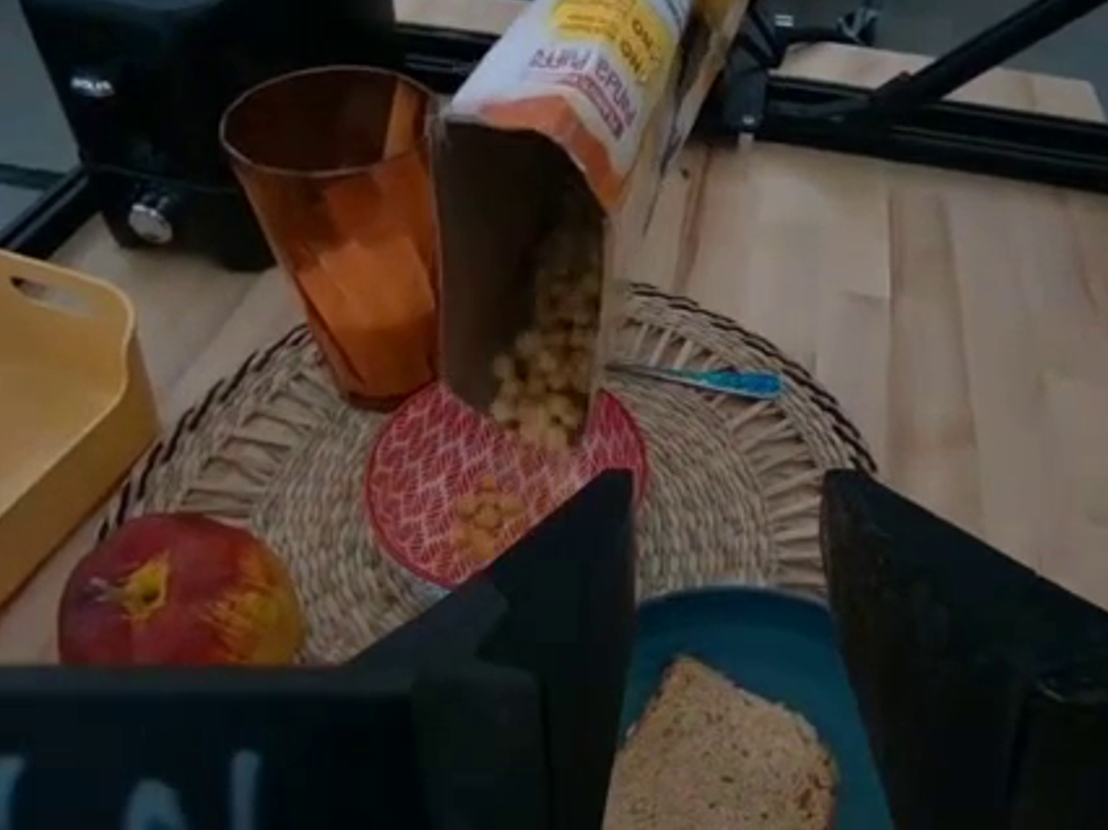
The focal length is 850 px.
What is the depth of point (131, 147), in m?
0.477
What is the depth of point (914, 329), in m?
0.534
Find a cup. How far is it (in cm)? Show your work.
Pixel: (323, 128)
Edges: (326, 69), (332, 371)
Apparent size = √((332 − 326)² + (371 − 69)²) = 302 px
Actual size ≈ 14.7 cm
Distance = focal length × actual size / apparent size = 850 × 14.7 / 302 = 41.4 cm
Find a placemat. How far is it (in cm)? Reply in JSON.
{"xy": [258, 456], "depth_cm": 43.0}
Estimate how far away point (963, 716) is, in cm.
6.9
